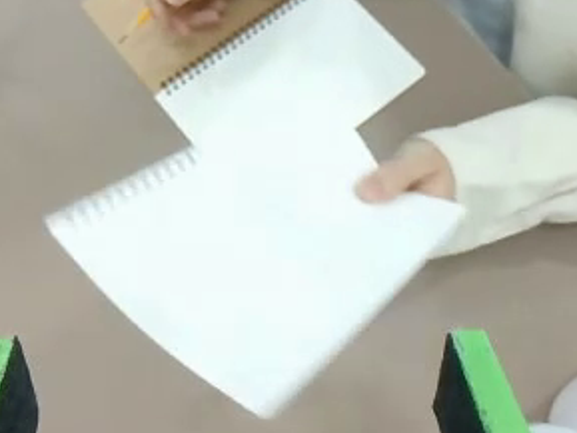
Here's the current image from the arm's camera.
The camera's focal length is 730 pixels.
The paper at (322, 62) sits 66 centimetres from the camera.
A ruler laid along the paper at (322, 62) would read about 19 centimetres.
